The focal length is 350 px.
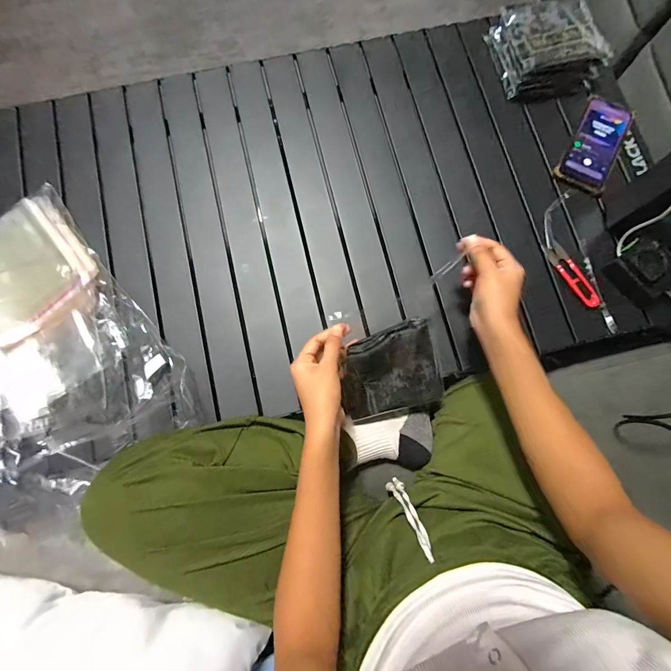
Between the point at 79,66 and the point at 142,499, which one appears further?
the point at 79,66

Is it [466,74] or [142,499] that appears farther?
[466,74]

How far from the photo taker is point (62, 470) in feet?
1.52

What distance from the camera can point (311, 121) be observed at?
59.2 cm

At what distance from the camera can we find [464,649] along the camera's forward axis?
25.0 cm

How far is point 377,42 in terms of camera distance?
2.055 feet

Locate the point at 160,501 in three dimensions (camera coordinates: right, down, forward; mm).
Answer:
(-188, 178, 380)

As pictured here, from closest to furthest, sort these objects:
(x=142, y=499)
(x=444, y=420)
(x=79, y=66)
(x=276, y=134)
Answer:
(x=142, y=499) → (x=444, y=420) → (x=276, y=134) → (x=79, y=66)

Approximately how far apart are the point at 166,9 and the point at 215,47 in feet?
0.83

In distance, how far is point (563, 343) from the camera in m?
0.53

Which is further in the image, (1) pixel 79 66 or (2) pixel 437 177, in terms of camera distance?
(1) pixel 79 66

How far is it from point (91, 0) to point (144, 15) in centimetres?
22.4

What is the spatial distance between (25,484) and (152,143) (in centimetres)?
52.5

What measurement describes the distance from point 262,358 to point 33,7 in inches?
64.06

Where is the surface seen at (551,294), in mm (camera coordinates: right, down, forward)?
(328, -62, 538)

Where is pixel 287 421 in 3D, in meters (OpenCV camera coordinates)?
(-0.066, 0.118, 0.489)

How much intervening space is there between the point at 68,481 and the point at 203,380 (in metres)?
0.21

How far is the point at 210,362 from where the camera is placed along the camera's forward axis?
514 mm

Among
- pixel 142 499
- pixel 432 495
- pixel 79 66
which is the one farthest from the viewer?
pixel 79 66

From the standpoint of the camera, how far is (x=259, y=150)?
1.907 ft

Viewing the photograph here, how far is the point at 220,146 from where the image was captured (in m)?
0.58

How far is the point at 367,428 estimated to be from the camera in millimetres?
522
